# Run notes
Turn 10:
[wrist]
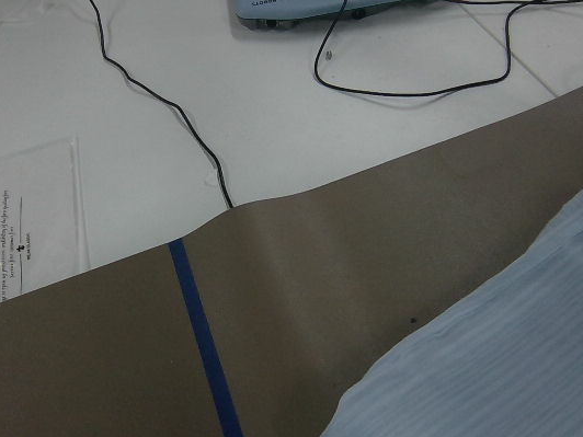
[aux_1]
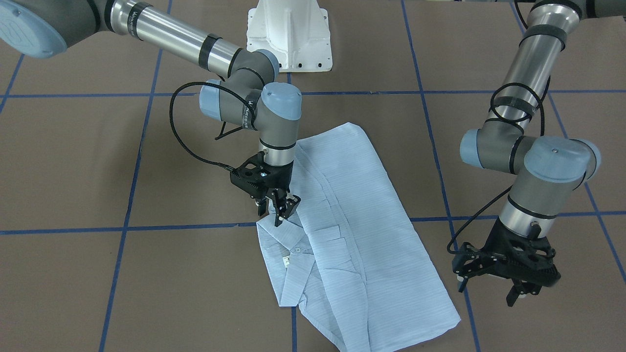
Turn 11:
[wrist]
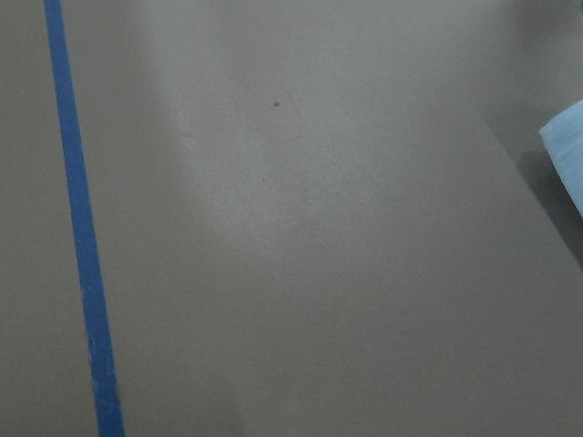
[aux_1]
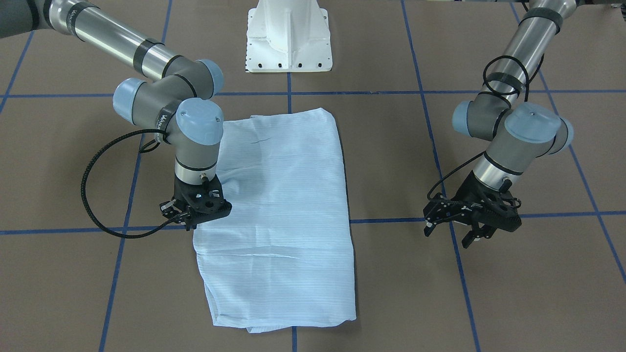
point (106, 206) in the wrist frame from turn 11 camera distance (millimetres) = 259
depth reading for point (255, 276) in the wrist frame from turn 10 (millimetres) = 329
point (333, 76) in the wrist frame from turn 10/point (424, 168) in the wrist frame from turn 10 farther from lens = point (333, 76) in the wrist frame from turn 10
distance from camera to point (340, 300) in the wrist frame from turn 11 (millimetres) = 257
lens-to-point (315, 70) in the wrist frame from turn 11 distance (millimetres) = 333
